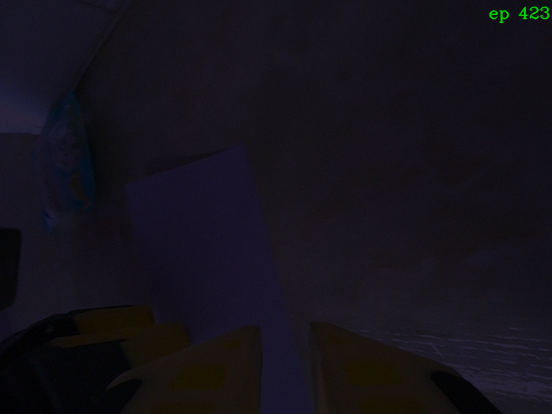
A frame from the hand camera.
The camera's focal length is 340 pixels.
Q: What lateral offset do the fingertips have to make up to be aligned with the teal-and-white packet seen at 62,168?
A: Left: 17.1 cm
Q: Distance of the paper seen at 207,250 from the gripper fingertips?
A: 10.7 cm
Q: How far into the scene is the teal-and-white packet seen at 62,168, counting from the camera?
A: 26.1 cm
